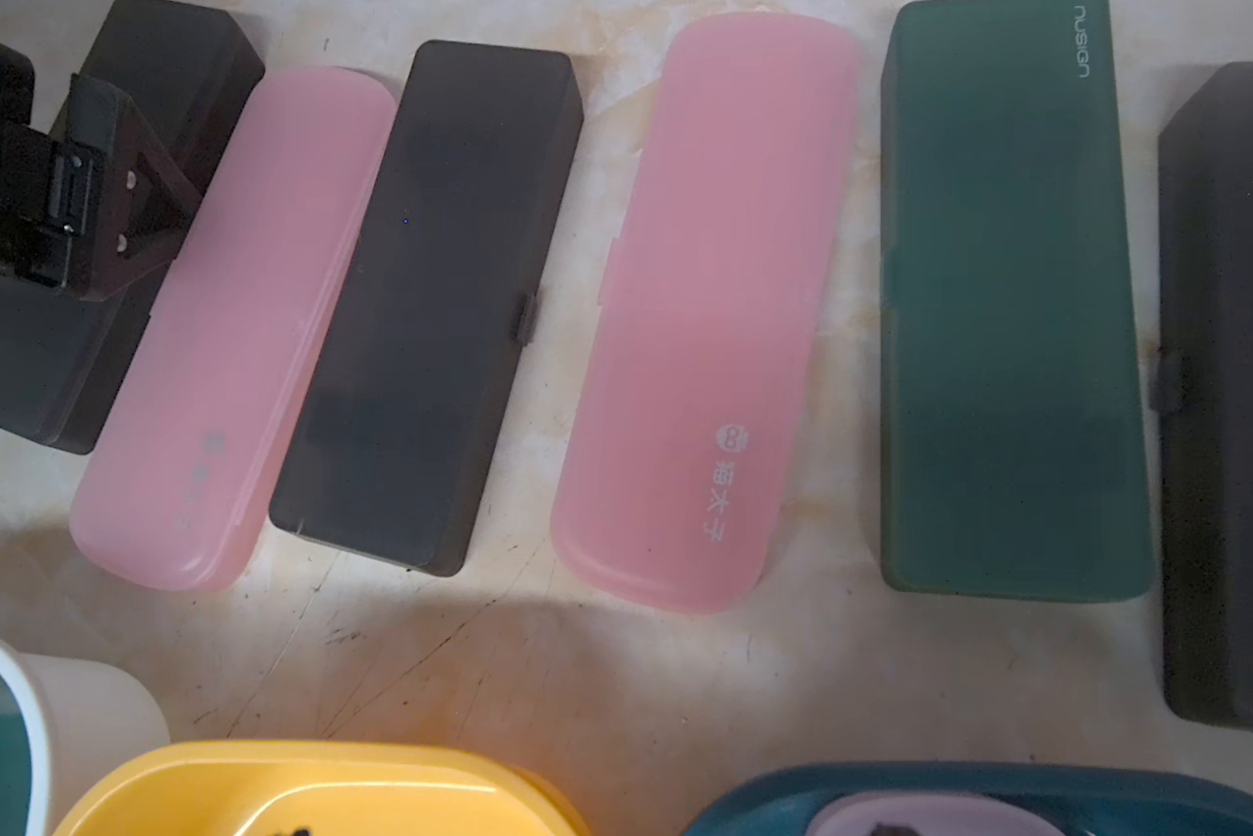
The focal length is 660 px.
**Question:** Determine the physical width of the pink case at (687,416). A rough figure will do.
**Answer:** 80 millimeters

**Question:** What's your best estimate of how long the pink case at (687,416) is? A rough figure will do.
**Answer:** 225 millimeters

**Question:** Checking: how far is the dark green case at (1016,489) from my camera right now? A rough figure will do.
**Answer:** 207 millimeters

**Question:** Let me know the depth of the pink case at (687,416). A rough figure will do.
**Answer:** 236 millimeters

